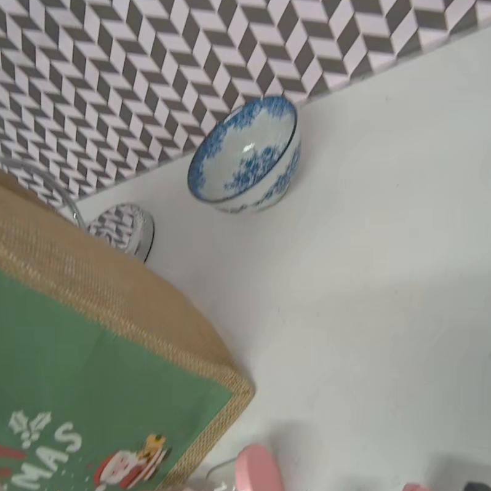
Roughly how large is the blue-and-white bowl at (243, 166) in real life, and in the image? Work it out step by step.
Physical size: about 12.8 cm
Opposite edges: (221, 210), (278, 96)
Size in the image = sqrt((278 - 221)^2 + (210 - 96)^2) = 127 px
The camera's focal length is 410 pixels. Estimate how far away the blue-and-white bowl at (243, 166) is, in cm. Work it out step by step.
Depth = focal length * physical size / size in the image = 410 * 12.8 / 127 = 41.3 cm
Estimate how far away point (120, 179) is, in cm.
65.3
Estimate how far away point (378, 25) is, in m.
0.384
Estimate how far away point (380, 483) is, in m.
0.235
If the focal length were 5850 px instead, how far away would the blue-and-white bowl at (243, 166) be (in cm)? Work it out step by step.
Depth = focal length * physical size / size in the image = 5850 * 12.8 / 127 = 589.6 cm
